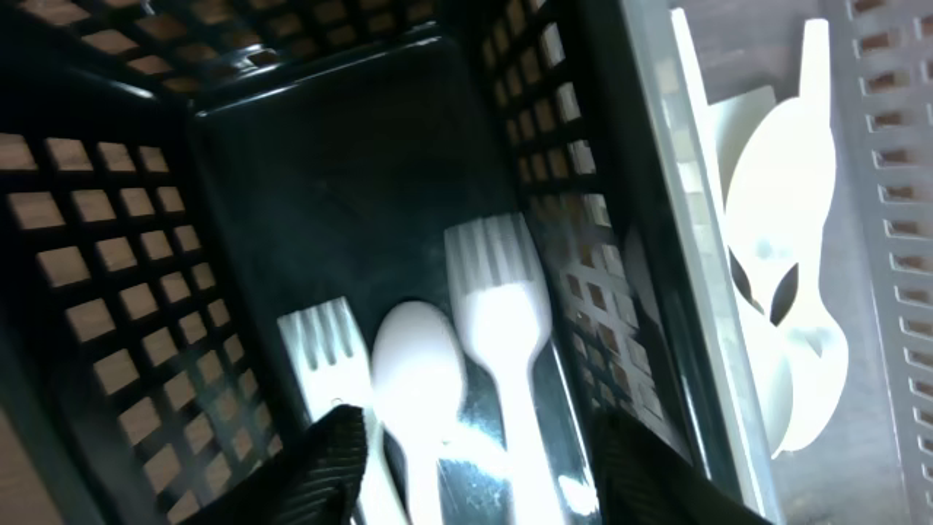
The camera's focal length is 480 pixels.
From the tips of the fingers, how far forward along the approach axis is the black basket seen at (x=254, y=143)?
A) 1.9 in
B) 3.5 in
B)
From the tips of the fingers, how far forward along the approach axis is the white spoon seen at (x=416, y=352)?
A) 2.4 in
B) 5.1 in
A)
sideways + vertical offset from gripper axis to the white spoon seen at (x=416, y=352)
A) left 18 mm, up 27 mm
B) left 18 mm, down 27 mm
B)
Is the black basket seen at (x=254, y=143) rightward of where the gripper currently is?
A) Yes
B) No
B)
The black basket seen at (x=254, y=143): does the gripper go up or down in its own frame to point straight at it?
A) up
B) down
A)
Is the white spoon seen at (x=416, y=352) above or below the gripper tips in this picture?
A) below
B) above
B)
